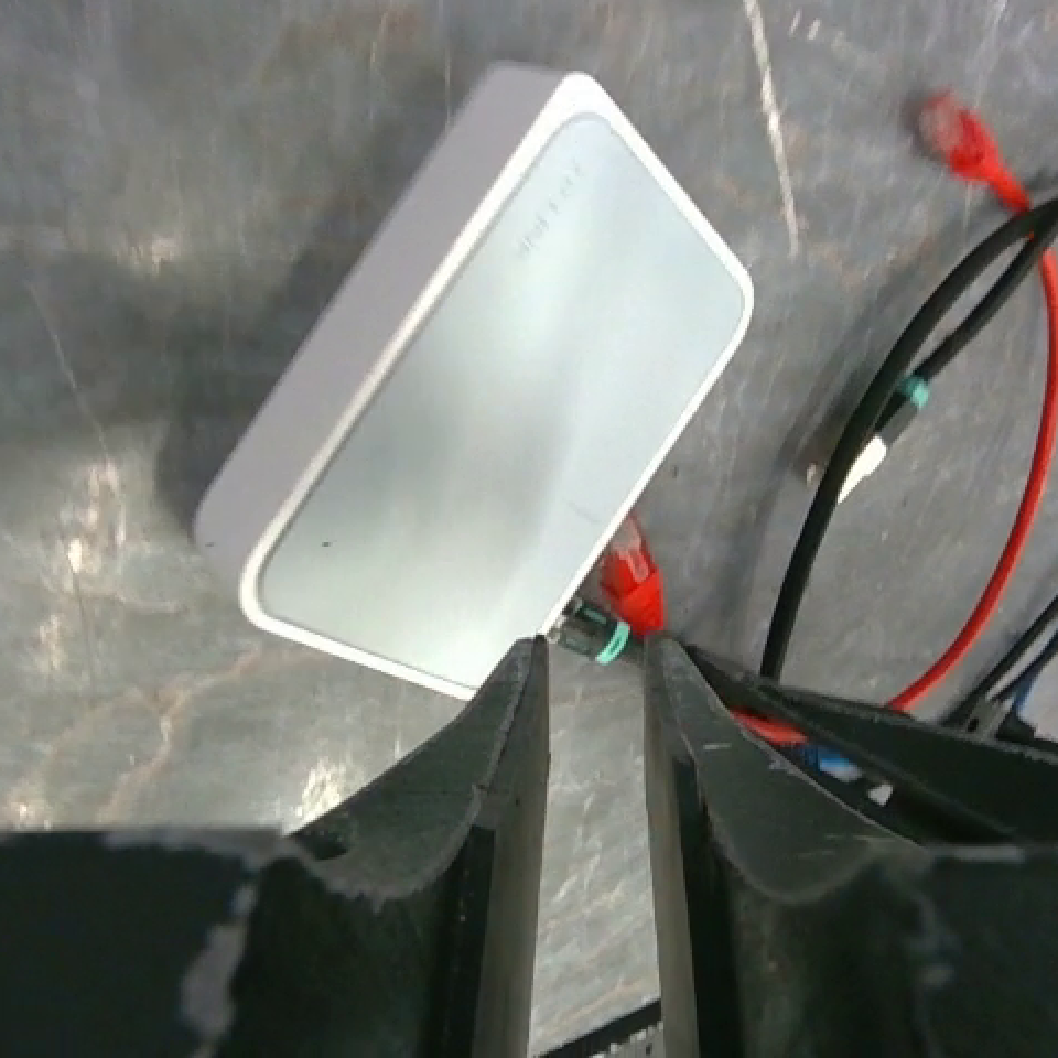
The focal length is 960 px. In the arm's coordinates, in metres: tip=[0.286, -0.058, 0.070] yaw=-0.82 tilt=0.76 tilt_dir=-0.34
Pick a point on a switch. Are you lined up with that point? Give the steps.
Switch: at (497, 397)
Where the gripper would land if it went straight down: (459, 547)
Offset right in the image: about 0.010 m
Offset up in the image: about 0.027 m
Image right, in the arm's axes = (cos(yaw), sin(yaw)) = (cos(-0.82), sin(-0.82)) = (0.682, -0.731)
Image up, in the arm's axes = (-sin(yaw), cos(yaw)) = (0.731, 0.682)
Move = offset right * image right + offset up * image up = 0.010 * (0.682, -0.731) + 0.027 * (0.731, 0.682) = (0.027, 0.011) m
New position = tip + move = (0.286, -0.058) + (0.027, 0.011) = (0.313, -0.047) m
Distance to move = sqrt(0.027^2 + 0.011^2) = 0.029 m
Lined up (within 0.02 m)? 0.029 >= 0.02, so no
